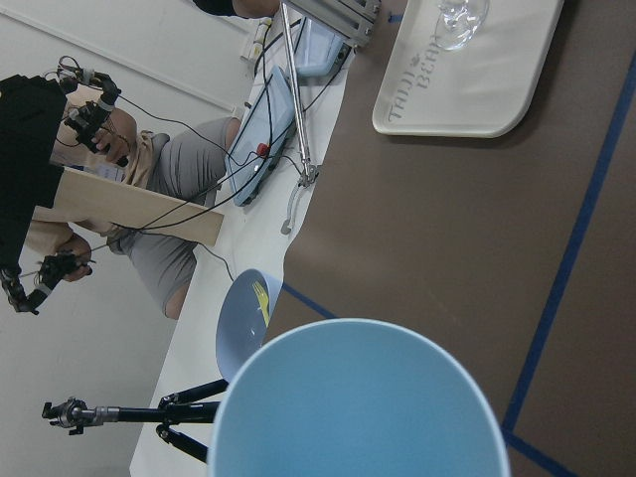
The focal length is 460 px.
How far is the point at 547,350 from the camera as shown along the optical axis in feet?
1.14

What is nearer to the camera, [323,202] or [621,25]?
[621,25]

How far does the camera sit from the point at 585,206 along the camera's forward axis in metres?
0.35

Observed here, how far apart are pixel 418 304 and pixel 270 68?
34.06 inches

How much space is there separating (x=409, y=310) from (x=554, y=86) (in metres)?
0.24

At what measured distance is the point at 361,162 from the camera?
60.1cm

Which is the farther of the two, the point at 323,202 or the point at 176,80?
the point at 176,80

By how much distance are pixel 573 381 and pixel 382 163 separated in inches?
12.79

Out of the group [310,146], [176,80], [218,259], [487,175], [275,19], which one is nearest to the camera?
[487,175]

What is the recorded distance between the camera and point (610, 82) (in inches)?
14.02

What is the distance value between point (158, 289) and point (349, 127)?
969 mm

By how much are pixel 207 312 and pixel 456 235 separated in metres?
0.85

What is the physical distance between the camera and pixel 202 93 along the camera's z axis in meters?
2.40

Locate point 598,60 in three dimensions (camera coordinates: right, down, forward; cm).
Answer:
(22.4, -14.5, 36.8)

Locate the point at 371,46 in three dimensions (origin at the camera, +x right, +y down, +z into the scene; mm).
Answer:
(73, -271, 642)

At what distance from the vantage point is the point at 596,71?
14.46 inches

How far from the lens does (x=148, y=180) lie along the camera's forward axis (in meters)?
1.54

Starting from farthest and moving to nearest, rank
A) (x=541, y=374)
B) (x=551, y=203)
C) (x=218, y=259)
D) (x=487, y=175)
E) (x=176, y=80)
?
(x=176, y=80) → (x=218, y=259) → (x=487, y=175) → (x=551, y=203) → (x=541, y=374)

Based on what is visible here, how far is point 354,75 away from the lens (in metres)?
0.66

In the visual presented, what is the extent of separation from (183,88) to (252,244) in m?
1.61

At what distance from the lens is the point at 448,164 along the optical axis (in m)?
0.47

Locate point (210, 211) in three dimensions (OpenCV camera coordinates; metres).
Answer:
(-0.285, -0.079, 1.217)

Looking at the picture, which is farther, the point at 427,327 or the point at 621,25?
the point at 427,327
